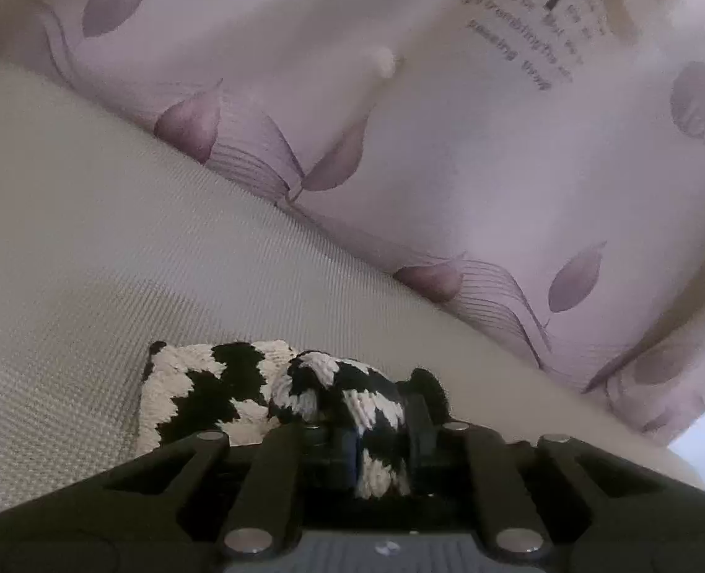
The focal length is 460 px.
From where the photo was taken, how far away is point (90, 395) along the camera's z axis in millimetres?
169

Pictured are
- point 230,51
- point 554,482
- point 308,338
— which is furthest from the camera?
point 230,51

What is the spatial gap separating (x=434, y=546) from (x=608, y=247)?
17.30 inches

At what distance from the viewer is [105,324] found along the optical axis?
20.2cm

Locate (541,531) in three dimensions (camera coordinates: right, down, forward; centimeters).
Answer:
(2.8, 3.7, 5.9)

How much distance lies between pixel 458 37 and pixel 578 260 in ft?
0.85

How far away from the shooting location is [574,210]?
39.2 cm

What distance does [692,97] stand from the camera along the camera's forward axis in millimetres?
319

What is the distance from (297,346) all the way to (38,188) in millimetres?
195

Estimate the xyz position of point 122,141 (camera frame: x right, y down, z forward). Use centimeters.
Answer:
(-18.7, -11.7, 32.8)

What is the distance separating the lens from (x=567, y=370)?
0.51m

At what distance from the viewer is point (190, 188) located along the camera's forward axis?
1.108ft

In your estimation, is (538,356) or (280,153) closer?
(280,153)

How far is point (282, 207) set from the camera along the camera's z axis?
0.39 meters

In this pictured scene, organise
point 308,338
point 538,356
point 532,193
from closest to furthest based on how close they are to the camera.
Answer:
point 308,338
point 532,193
point 538,356

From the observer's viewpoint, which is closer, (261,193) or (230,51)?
(230,51)

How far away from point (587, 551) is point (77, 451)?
17.0 centimetres

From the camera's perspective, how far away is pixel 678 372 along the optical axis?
45.4 cm

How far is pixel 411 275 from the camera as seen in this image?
0.42 m

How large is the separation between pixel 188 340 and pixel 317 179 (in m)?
0.19

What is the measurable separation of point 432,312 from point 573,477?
13.97 inches

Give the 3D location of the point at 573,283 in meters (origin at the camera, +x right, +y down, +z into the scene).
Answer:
(0.228, -0.003, 0.441)
